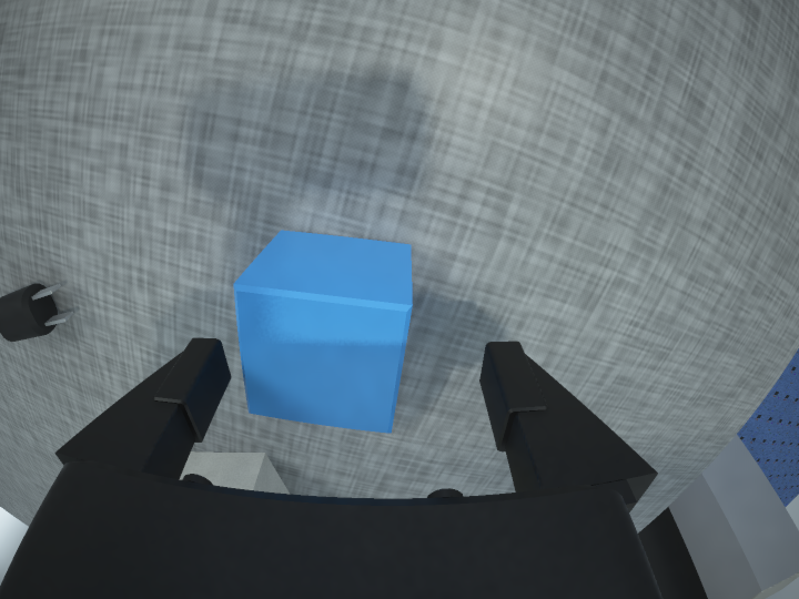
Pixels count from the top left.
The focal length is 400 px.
| wrist-cam TCP alignment to the cube at (325,330) | left by 4 mm and up by 14 mm |
| gripper-frame in-plane gripper move to the plug | left by 140 mm and up by 1 mm |
| end effector centering move for pixel (494,459) | right by 54 mm and down by 80 mm |
| pixel (796,91) left-right relation to gripper | right |
| TCP lateral offset to pixel (28,489) | left by 349 mm |
| the plug offset from fingertips along pointing direction | 21 mm |
| pixel (28,489) approach depth from the jaw tips | 39 mm |
